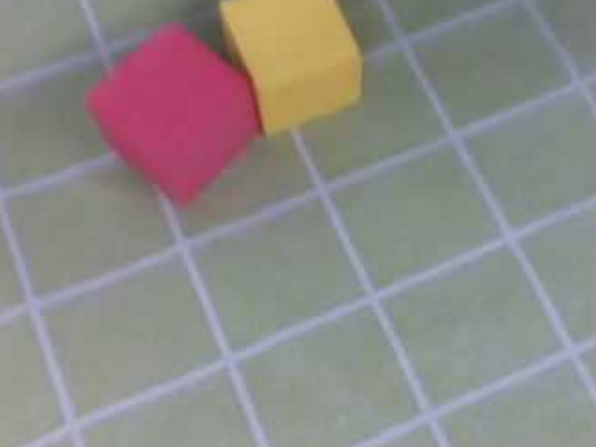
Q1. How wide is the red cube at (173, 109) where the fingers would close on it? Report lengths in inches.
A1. 1.9

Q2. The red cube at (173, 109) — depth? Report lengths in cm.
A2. 34.3

